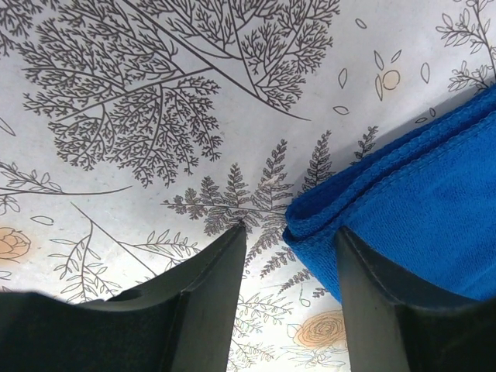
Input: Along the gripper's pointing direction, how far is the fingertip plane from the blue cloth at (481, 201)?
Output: 1.7 cm.
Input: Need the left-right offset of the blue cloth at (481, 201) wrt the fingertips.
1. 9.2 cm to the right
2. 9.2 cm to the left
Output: 1.
